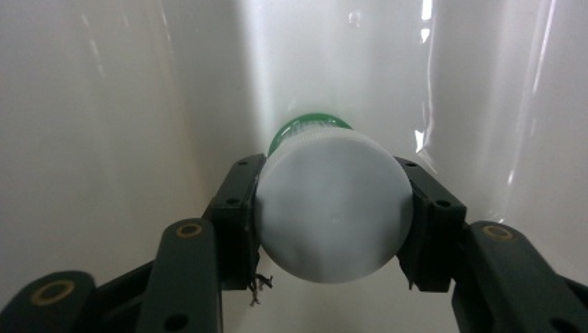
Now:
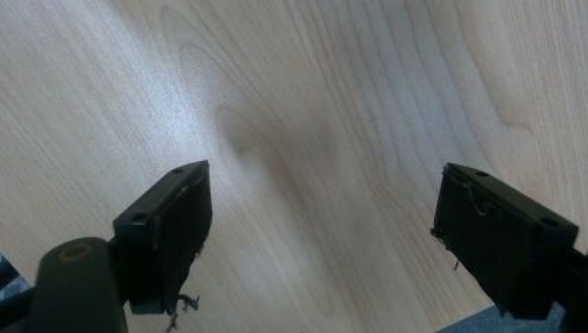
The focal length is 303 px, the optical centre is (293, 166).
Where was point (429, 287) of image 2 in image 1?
out of view
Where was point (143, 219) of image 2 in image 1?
on the gripper
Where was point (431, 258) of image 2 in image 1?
out of view
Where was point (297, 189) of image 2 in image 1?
out of view
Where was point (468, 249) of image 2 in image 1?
on the gripper
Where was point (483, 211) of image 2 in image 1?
on the gripper
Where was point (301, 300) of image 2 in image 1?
out of view
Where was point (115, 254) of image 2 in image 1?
on the gripper
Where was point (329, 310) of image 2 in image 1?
out of view
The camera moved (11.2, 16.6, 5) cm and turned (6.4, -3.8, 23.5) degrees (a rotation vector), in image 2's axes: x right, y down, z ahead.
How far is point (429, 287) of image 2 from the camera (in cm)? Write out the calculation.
Same point in image 1: out of view, so can't triangulate
Depth: about 17.0 cm
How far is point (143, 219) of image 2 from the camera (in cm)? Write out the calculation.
Same point in image 1: it moves with the camera, so can't triangulate
Depth: about 6.3 cm
